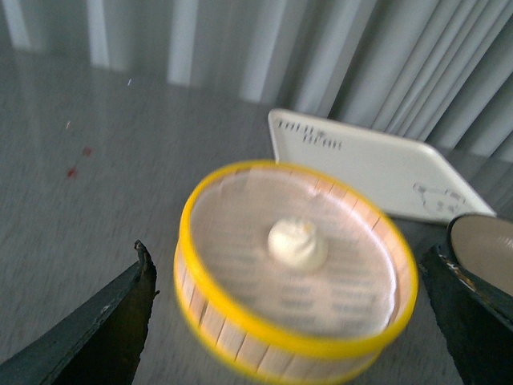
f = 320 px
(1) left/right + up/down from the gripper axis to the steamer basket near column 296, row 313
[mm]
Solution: right by 26, down by 149
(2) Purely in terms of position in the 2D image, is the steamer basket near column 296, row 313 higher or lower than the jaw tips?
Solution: lower
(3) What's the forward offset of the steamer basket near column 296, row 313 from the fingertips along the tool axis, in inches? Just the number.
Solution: 4.2
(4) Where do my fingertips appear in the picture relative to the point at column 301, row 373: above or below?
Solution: above
